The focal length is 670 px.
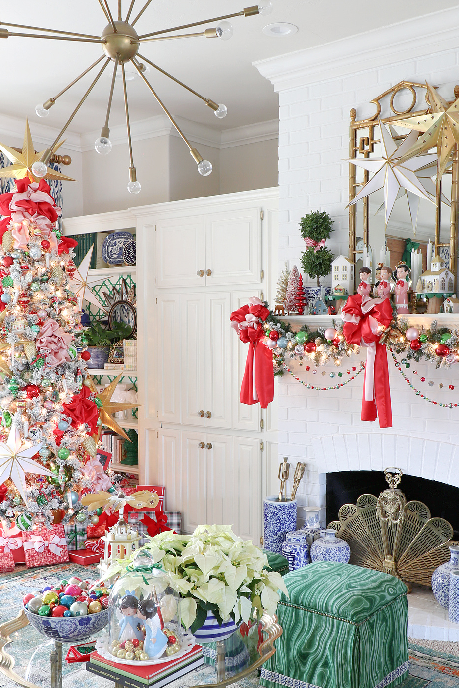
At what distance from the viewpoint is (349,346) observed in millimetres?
3380

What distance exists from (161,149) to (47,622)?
3.63m

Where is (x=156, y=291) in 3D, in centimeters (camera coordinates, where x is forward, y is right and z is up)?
(460, -49, 35)

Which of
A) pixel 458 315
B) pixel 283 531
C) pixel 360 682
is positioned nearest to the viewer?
pixel 360 682

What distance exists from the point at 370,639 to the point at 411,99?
2.54 m

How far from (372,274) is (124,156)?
243 cm

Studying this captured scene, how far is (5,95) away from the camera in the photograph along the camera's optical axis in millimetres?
4391

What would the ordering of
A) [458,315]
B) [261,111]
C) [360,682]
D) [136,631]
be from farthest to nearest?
1. [261,111]
2. [458,315]
3. [360,682]
4. [136,631]

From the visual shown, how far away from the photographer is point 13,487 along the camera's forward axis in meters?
3.93

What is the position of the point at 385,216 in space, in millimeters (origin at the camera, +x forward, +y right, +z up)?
(3343, 773, 627)

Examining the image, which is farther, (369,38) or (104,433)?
(104,433)

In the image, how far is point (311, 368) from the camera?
3.74 m

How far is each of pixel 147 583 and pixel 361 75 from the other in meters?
2.84

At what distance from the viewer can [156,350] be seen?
4612 mm

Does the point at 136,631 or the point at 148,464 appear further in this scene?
the point at 148,464

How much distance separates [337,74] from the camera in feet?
12.0

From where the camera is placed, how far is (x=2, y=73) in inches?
157

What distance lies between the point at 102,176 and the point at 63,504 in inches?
101

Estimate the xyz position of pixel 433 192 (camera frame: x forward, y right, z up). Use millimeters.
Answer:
(3261, 985, 728)

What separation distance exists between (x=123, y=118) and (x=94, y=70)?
1.14 meters

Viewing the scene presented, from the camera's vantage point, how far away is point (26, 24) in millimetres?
3365

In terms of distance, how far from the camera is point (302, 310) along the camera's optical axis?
3.67 meters

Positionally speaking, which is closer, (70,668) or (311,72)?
(70,668)
